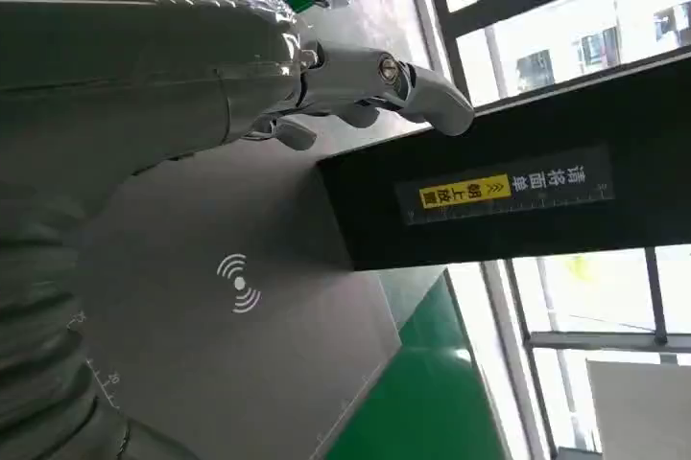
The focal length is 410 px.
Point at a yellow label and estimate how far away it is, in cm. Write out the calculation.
Position in the image: (482, 189)
Opposite edges: (421, 200), (508, 185)
Size in the image = √((508 - 421)² + (200 - 185)²) = 88 px
Real size ≈ 8.8 cm
Distance from the camera = focal length × real size / size in the image = 410 × 8.8 / 88 = 41.0 cm
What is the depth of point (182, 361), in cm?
30.8
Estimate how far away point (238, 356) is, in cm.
35.2
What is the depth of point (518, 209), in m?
0.383
